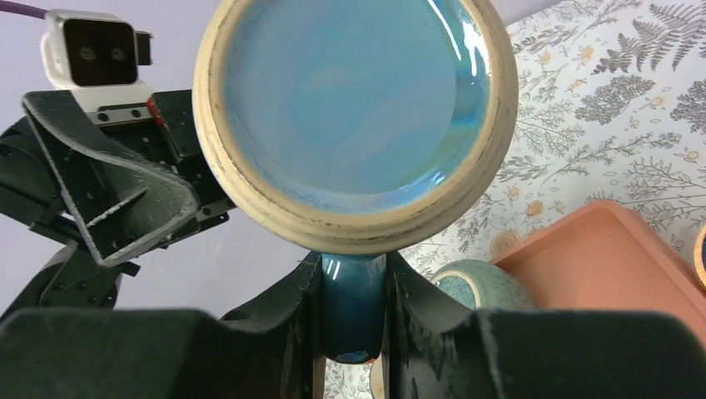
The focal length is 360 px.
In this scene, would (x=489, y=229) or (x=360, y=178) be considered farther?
(x=489, y=229)

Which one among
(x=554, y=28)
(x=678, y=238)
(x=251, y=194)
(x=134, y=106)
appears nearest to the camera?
(x=251, y=194)

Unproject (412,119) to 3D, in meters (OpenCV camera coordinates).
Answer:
(0.015, -0.022, 0.093)

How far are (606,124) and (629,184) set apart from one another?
3.19 inches

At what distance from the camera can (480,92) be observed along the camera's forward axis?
0.304ft

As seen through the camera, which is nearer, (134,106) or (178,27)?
(134,106)

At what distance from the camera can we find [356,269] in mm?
105

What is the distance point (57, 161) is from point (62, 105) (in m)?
0.031

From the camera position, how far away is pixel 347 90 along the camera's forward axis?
0.095 metres

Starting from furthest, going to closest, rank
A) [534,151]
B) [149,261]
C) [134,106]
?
[149,261]
[534,151]
[134,106]

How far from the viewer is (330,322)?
108mm

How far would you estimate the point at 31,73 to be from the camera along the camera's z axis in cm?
52.2

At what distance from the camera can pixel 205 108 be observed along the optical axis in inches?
3.66

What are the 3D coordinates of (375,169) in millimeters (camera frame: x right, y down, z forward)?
(5, -9, 92)

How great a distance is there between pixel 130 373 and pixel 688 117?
453mm

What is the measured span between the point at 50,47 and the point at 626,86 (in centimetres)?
51.6

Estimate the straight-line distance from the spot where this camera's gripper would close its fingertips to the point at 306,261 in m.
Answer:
0.036

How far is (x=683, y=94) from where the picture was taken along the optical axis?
0.340 meters

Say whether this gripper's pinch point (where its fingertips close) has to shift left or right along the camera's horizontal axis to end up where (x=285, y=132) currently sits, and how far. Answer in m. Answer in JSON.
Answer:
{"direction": "left", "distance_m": 0.018}

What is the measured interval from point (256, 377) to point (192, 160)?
0.232 metres

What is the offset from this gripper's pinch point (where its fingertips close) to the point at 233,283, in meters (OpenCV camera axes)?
(-0.235, 0.134, 0.540)

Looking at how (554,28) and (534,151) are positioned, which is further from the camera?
(554,28)

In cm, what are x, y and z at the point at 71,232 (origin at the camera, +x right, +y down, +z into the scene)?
(-21.5, 2.2, 26.8)

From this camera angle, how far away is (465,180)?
3.56 inches

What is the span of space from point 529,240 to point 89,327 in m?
0.399

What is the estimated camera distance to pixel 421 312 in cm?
7.4

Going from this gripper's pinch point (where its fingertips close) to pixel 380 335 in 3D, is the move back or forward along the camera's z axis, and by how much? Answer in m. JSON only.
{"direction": "back", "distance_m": 0.036}
